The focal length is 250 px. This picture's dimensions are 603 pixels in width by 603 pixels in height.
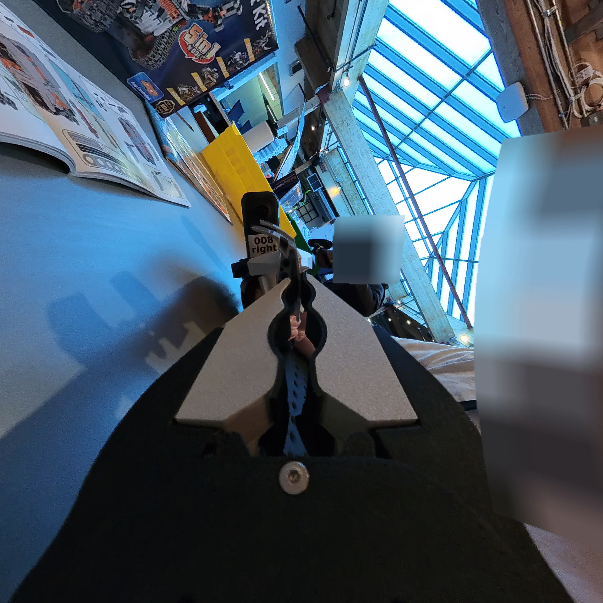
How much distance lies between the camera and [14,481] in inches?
2.94

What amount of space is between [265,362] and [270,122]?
112.0cm

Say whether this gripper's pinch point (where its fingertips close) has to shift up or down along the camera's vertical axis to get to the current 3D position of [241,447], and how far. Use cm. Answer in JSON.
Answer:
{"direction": "down", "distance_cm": 4.8}

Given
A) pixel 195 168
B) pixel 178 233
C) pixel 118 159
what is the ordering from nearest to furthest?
1. pixel 118 159
2. pixel 178 233
3. pixel 195 168

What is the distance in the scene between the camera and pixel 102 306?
0.13 meters

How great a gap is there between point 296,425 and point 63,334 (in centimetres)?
19.1

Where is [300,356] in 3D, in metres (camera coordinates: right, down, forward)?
(-0.002, 0.086, 0.399)

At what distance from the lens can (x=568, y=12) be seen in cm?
183.1

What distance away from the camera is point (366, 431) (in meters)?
0.06

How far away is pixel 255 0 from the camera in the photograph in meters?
0.32

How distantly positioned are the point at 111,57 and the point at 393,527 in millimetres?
484

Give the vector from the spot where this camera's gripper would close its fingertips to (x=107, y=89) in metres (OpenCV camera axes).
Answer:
(-0.215, -0.222, 0.129)

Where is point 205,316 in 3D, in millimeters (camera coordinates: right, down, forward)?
(-86, 14, 228)

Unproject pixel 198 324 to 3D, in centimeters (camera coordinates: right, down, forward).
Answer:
(-8.5, 1.9, 20.9)

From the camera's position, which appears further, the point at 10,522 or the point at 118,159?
the point at 118,159

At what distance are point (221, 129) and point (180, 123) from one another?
13.355ft

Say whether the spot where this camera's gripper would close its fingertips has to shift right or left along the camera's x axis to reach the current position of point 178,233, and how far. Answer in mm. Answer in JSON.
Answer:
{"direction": "left", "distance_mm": 127}

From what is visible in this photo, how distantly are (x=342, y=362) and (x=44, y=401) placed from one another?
0.11 meters

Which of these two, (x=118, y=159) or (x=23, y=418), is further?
(x=118, y=159)

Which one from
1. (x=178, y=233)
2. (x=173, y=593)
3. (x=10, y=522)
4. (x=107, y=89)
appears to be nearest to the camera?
(x=173, y=593)

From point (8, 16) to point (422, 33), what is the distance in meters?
6.92

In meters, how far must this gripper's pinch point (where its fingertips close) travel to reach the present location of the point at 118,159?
0.19

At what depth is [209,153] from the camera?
23.45 inches

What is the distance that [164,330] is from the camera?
168mm

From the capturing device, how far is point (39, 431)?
0.280ft

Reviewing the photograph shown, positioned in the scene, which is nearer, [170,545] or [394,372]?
[170,545]

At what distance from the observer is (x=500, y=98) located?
213.5 cm
